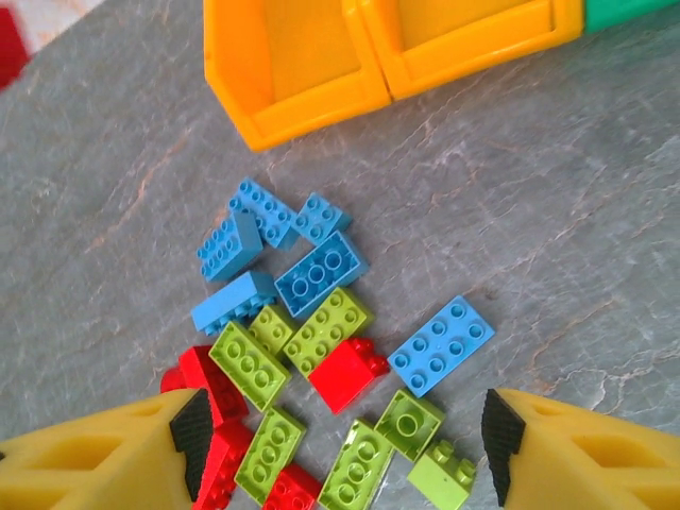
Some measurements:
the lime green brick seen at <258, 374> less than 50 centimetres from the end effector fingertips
Yep.
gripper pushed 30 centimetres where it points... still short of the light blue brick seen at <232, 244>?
Nope.
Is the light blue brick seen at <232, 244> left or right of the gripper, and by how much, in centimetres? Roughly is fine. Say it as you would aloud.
Eight centimetres left.
